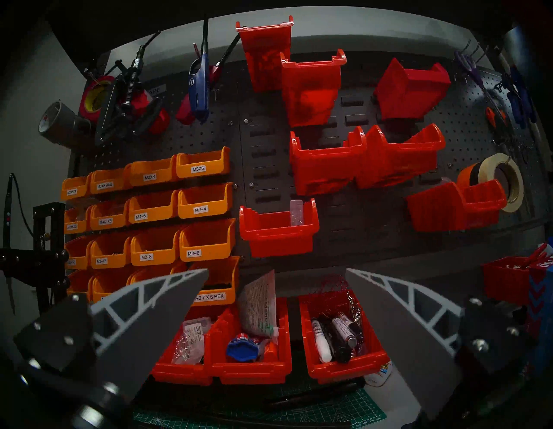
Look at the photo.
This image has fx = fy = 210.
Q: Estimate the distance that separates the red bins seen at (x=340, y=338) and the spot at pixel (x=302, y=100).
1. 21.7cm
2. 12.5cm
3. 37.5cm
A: 3.
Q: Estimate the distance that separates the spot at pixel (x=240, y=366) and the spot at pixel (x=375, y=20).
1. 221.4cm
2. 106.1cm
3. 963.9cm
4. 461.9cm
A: 2.
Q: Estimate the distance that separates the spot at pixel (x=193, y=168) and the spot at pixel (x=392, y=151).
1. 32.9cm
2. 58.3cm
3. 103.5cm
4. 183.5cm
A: 1.
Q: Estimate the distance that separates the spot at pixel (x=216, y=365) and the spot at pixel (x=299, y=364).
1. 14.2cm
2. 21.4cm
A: 2.
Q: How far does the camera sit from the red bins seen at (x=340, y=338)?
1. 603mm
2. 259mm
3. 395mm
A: 2.
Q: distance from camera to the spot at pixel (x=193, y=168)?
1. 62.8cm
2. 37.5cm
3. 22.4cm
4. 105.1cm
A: 2.
